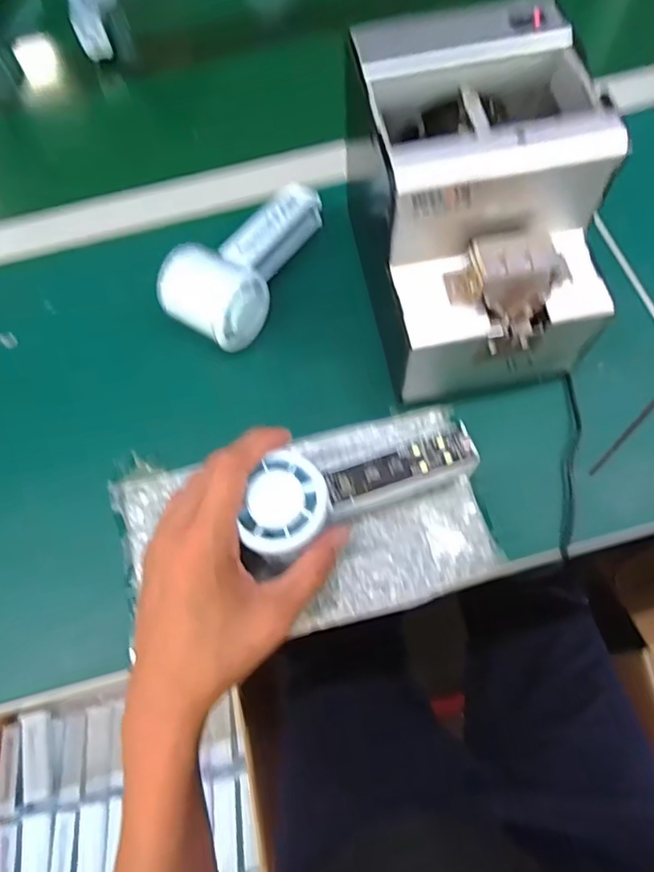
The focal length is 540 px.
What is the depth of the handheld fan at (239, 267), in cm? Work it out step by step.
Endpoints: (313, 188), (220, 349)
True size ~ 14.2 cm
Size in pixels = sqrt((313 - 220)**2 + (349 - 188)**2) = 186 px
Distance = focal length * true size / size in pixels = 540 * 14.2 / 186 = 41.2 cm
